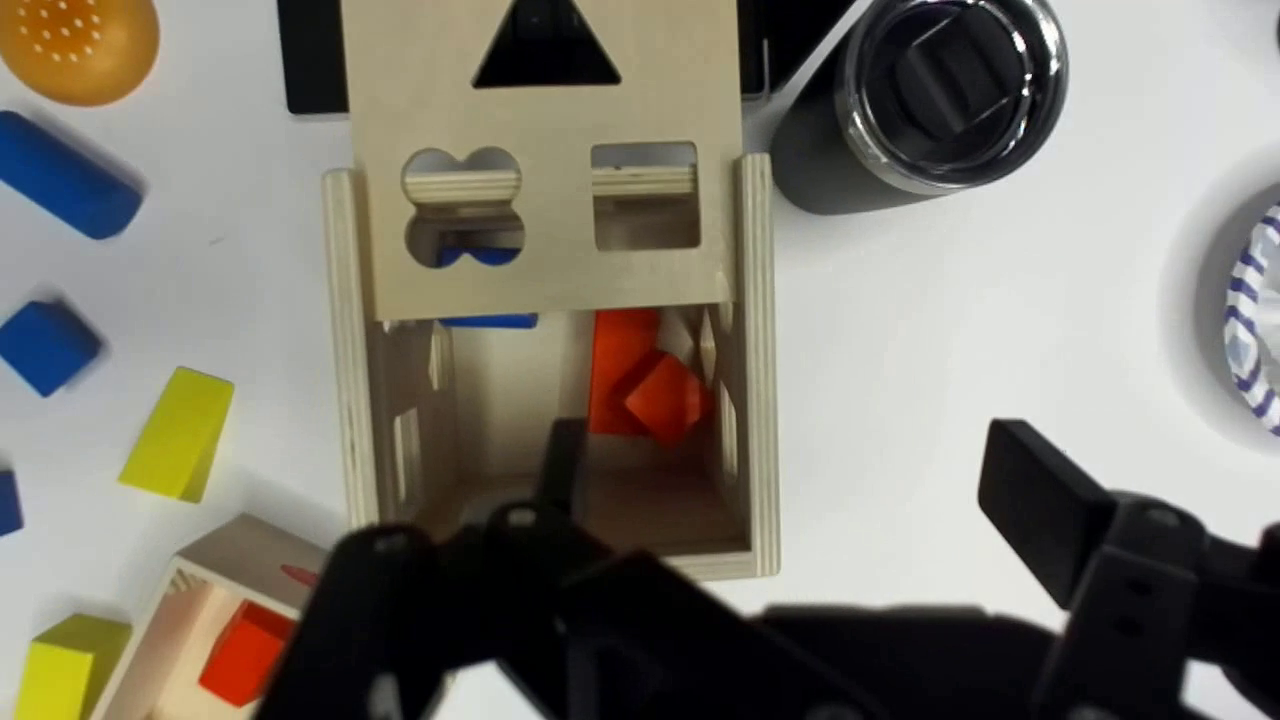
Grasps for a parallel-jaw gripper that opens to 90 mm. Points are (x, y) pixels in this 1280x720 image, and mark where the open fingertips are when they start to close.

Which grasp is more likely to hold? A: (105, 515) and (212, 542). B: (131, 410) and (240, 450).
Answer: B

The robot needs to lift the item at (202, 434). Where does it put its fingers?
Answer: [[128, 427], [235, 457]]

